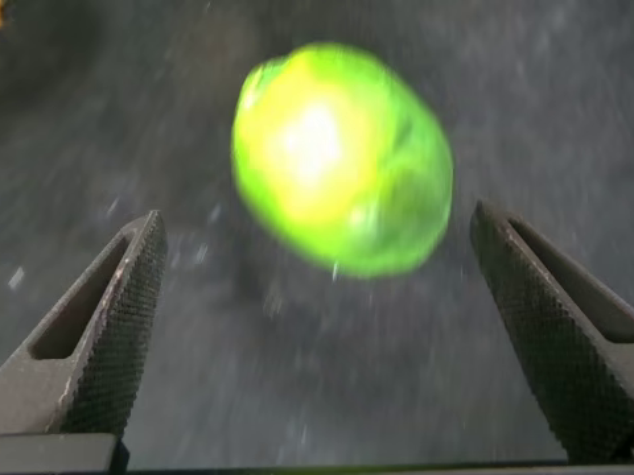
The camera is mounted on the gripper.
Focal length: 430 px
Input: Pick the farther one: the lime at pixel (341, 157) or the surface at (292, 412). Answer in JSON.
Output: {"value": "surface at (292, 412)"}
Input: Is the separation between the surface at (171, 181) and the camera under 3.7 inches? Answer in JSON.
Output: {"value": false}
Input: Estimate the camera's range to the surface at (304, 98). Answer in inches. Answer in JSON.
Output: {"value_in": 4.7}
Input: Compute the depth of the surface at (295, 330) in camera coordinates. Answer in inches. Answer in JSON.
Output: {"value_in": 7.3}
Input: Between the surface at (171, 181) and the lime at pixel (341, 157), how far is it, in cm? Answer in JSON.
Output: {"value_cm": 7.9}
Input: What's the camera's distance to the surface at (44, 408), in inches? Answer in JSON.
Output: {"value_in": 2.5}
